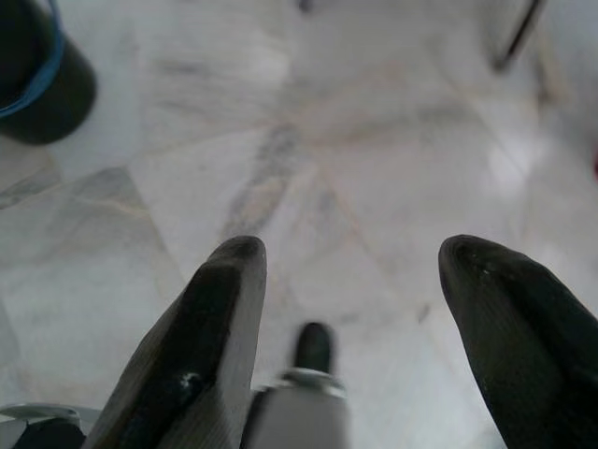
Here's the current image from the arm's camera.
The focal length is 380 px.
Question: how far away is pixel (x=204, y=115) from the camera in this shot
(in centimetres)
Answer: I'd estimate 78.9 cm.

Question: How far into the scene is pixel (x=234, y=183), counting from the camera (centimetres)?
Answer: Around 73.2 cm.

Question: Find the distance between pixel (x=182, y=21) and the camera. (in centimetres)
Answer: The camera is 84.0 cm from pixel (x=182, y=21).

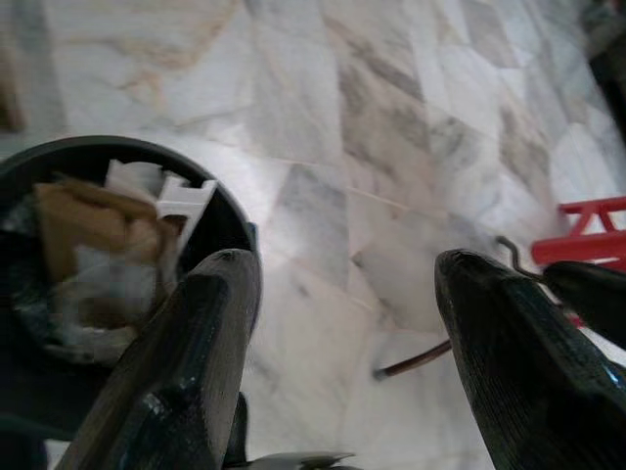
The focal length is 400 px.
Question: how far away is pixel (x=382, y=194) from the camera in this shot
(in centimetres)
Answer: I'd estimate 98.8 cm.

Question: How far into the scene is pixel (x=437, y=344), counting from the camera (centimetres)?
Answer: Around 100.7 cm.

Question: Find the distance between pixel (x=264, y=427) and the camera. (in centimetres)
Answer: The camera is 71.6 cm from pixel (x=264, y=427).

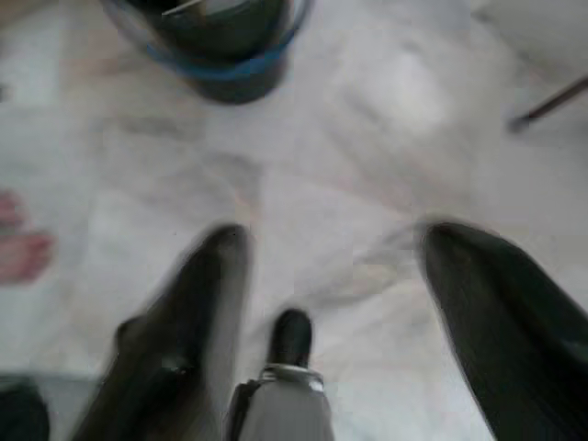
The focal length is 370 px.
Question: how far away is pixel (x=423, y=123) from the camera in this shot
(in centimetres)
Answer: I'd estimate 78.2 cm.

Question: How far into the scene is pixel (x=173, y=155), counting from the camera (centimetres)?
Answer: Around 78.4 cm.

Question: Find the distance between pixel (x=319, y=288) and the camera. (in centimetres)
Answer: The camera is 68.0 cm from pixel (x=319, y=288).

